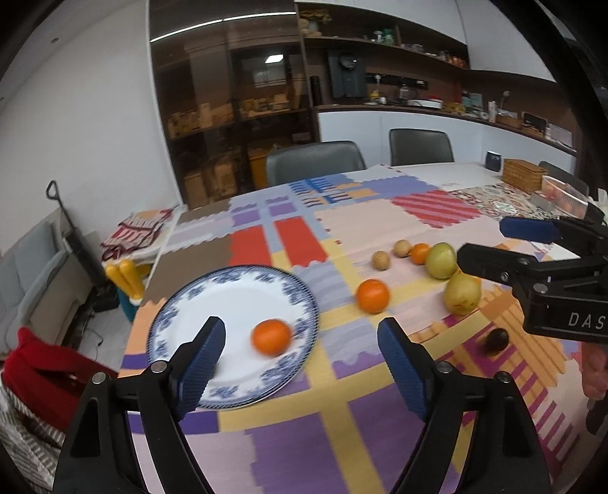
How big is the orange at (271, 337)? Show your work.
Actual size: about 3.7 cm
Endpoints: (258, 324), (285, 351)
Size in the image = sqrt((285 - 258)^2 + (351 - 324)^2) = 38 px
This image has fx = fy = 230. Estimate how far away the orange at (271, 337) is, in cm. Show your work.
Depth = focal length * actual size / size in the image = 230 * 3.7 / 38 = 22.4 cm
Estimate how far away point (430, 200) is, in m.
0.506
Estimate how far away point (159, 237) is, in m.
1.121
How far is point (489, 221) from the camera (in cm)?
39.3
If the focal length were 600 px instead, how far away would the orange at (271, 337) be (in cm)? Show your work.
Depth = focal length * actual size / size in the image = 600 * 3.7 / 38 = 58.4 cm
